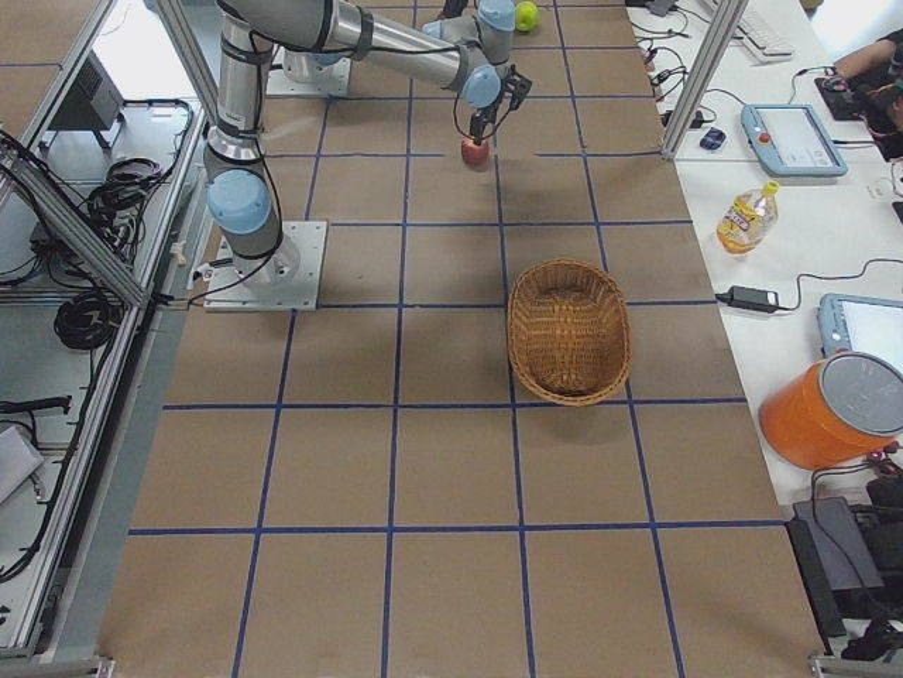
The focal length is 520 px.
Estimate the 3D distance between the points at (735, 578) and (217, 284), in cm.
119.2
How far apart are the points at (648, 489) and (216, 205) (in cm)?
99.0
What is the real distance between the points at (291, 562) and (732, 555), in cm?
77.9
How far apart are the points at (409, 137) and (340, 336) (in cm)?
64.4
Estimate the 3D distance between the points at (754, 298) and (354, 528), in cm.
105.1
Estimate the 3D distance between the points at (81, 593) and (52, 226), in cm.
113.5
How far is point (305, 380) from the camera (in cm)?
109.2
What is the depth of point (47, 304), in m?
1.958
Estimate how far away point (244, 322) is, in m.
1.159
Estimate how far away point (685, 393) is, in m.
1.067
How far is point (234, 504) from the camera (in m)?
0.969
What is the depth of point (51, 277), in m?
2.019
